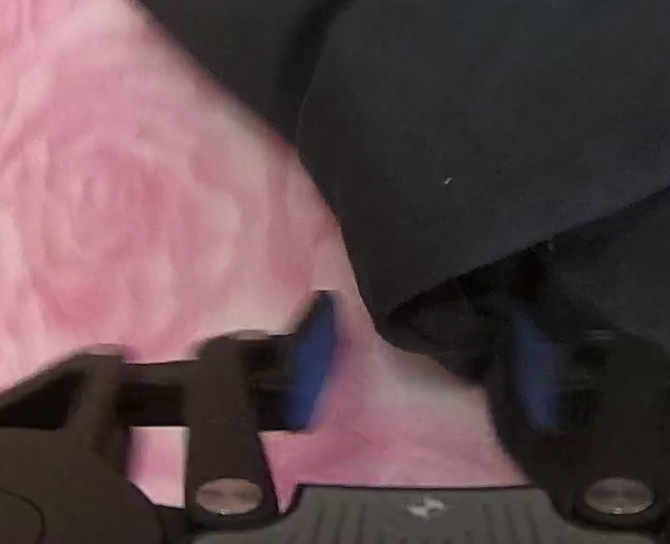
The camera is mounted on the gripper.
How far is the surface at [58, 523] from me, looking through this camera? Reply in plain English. The distance between the lens and the surface at [58, 523] is 6.1 cm.
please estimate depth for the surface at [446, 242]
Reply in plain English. The surface at [446, 242] has a depth from the camera of 16.2 cm.
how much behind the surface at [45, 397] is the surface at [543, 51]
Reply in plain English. With the surface at [45, 397] set to zero depth, the surface at [543, 51] sits at 9.0 cm.
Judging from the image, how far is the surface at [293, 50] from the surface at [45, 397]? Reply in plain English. Taking depth into account, the surface at [293, 50] and the surface at [45, 397] are 15.3 cm apart.
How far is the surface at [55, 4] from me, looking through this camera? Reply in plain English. The camera is separated from the surface at [55, 4] by 26.4 cm.
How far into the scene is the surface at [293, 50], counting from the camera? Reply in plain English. From the lens, the surface at [293, 50] is about 21.0 cm away.
